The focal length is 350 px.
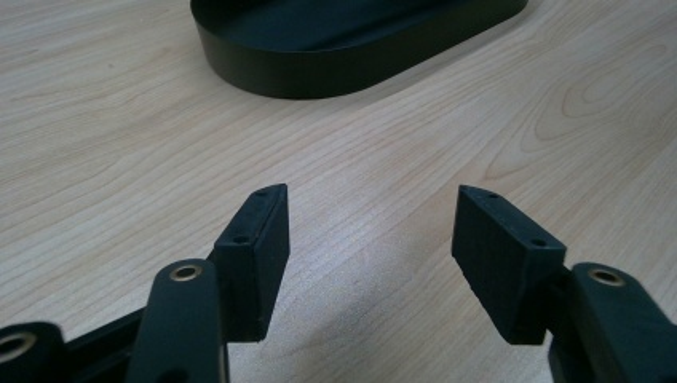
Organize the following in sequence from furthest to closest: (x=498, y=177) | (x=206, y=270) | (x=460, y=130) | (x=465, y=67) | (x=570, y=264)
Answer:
(x=465, y=67) → (x=460, y=130) → (x=498, y=177) → (x=570, y=264) → (x=206, y=270)

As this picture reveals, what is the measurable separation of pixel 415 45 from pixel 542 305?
188 millimetres

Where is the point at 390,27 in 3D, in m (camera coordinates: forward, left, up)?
(0.260, -0.039, 0.124)

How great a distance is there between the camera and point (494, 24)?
264mm

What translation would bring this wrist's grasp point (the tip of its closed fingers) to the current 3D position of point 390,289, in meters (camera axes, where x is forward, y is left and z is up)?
(0.021, -0.011, -0.031)

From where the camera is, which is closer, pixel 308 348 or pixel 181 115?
pixel 308 348

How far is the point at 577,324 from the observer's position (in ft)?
0.197

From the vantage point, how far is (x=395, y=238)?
149 mm

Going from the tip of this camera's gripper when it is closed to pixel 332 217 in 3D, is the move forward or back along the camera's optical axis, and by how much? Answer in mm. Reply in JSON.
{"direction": "forward", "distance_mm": 43}

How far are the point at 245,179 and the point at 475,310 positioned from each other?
11.7cm

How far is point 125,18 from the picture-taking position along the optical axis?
27.7cm

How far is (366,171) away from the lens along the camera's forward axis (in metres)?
0.173

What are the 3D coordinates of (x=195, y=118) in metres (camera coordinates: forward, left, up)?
(0.200, 0.083, 0.042)

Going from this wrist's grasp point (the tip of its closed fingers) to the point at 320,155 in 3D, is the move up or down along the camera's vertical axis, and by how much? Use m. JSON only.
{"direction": "up", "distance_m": 0.026}

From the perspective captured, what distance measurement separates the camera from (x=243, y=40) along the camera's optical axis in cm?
24.9

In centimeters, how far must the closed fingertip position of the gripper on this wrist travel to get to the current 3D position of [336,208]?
4.7

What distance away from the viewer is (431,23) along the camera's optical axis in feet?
0.715

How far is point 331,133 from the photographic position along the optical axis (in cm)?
19.1

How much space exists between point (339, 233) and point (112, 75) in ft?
0.632

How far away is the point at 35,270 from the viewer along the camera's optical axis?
141 millimetres

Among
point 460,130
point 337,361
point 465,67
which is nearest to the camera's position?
point 337,361

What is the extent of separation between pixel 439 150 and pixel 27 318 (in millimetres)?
190

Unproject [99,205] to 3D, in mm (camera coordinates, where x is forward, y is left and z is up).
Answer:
(162, 112, -6)

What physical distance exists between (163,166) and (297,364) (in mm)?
119
